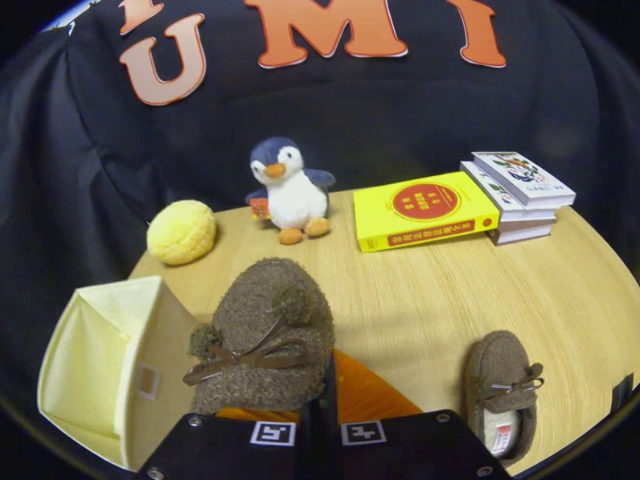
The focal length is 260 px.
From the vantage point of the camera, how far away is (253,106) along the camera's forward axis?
56.2 centimetres

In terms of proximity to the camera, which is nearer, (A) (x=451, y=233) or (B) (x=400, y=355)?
(B) (x=400, y=355)

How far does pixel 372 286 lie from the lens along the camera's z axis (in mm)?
397

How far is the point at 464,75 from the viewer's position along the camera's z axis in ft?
1.447

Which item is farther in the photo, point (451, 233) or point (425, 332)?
point (451, 233)

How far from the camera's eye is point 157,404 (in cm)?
16.3

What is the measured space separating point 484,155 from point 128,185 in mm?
1095

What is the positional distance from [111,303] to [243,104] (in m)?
0.575

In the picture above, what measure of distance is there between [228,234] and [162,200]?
1.456ft

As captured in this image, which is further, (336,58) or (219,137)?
(219,137)

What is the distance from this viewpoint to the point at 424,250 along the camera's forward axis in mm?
436

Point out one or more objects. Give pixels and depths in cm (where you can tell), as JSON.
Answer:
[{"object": "brown shoe", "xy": [264, 338]}, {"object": "yellow book", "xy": [422, 211], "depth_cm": 44.7}, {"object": "open cream storage box", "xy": [100, 364]}]

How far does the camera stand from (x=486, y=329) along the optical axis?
28.7cm

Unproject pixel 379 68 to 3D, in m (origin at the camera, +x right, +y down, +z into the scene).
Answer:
(0.135, -0.447, 0.467)

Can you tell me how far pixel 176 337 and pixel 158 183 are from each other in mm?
758

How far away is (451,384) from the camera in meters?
0.241

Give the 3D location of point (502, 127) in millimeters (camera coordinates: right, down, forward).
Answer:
(482, -347, 515)

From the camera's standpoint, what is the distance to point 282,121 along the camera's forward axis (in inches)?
23.19
